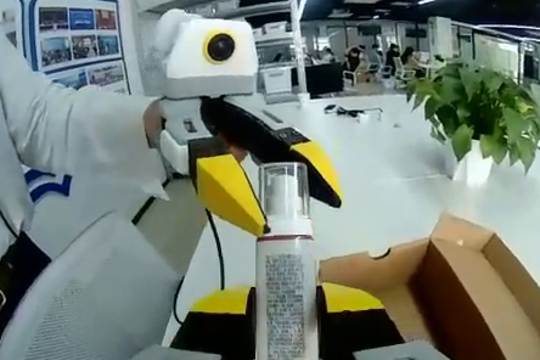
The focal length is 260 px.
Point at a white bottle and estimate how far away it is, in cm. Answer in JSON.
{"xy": [287, 330], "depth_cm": 9.7}
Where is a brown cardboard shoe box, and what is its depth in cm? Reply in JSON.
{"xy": [455, 291], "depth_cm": 22.5}
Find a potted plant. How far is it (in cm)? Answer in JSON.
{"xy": [476, 106], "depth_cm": 41.6}
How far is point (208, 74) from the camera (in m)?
0.174
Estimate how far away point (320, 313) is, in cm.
10.0
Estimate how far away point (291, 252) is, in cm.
11.6
